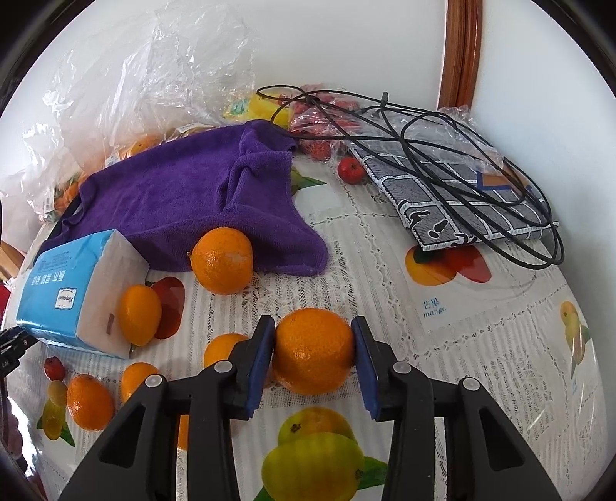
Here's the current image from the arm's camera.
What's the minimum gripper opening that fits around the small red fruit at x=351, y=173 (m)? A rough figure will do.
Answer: 0.03 metres.
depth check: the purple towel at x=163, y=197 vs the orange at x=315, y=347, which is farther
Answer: The purple towel.
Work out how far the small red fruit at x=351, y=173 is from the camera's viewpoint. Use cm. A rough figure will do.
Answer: 22 centimetres.
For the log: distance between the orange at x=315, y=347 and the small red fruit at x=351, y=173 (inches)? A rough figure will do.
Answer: 7 inches.
